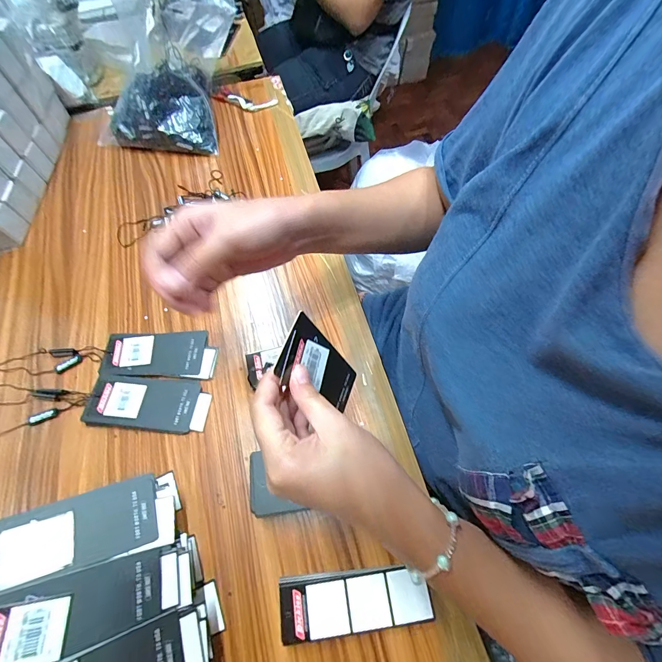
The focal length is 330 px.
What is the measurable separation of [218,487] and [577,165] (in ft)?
1.173

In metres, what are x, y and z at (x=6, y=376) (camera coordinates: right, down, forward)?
(-0.362, 0.051, 0.369)

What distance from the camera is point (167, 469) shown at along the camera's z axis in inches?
12.73

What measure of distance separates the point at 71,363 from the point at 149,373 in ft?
0.301

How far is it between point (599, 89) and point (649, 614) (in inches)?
9.43

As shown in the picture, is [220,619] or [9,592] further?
[220,619]

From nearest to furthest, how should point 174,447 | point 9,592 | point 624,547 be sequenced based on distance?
point 624,547, point 9,592, point 174,447

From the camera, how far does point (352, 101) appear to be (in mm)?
1006

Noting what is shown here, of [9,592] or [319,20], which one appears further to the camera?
[319,20]

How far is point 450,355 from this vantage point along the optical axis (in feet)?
0.772

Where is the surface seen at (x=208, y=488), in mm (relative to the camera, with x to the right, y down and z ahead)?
(-117, 151, 315)

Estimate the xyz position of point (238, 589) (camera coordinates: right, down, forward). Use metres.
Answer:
(-0.078, 0.219, 0.279)

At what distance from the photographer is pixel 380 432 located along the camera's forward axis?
0.331 metres

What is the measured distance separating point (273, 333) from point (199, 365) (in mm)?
88

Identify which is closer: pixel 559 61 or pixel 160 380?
pixel 559 61

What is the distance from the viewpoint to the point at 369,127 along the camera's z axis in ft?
3.304

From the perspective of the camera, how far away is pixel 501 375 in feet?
0.668

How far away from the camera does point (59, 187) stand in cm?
49.8

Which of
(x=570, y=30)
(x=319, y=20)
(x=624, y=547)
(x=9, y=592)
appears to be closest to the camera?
(x=624, y=547)

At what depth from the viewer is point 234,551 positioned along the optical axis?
0.292 m

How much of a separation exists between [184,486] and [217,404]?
8.1 centimetres

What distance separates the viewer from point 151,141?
1.650 ft

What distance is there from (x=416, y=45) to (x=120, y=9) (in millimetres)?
1916
